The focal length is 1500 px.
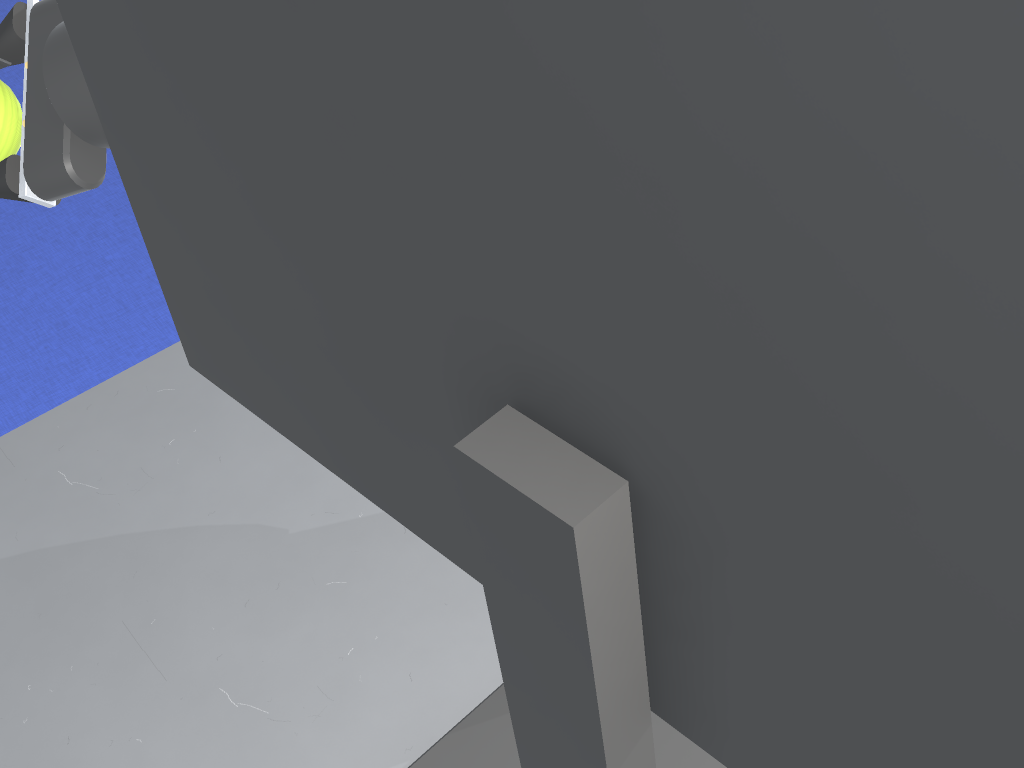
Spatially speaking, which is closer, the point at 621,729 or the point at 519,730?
the point at 621,729

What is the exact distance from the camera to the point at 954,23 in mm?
283

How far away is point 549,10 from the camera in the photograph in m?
0.371

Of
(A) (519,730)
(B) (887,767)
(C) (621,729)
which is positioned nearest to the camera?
(B) (887,767)

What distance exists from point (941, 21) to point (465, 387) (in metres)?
0.269

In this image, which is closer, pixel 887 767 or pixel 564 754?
pixel 887 767

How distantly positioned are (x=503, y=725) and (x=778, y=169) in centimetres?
45.1

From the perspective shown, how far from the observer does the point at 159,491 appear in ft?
2.923

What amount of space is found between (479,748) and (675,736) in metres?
0.094

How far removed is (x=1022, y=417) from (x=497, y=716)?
0.452m

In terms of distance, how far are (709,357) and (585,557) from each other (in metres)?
0.099

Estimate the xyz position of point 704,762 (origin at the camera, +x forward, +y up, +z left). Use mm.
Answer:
(705, -178, -90)

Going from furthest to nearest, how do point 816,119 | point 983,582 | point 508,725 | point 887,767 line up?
point 508,725 > point 887,767 > point 983,582 > point 816,119

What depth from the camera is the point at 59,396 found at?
6.921ft

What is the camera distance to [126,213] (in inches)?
94.97

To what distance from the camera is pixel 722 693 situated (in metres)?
0.513

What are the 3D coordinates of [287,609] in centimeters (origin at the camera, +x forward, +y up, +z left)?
(81.4, -12.2, 12.2)

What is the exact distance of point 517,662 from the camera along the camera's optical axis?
0.563 metres

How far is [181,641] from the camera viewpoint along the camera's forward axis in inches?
31.78

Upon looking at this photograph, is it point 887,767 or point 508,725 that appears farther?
point 508,725

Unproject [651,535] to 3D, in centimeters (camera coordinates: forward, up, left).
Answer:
(48.6, -4.9, -4.5)

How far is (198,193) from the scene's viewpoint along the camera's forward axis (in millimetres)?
606

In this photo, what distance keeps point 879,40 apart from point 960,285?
5.7cm
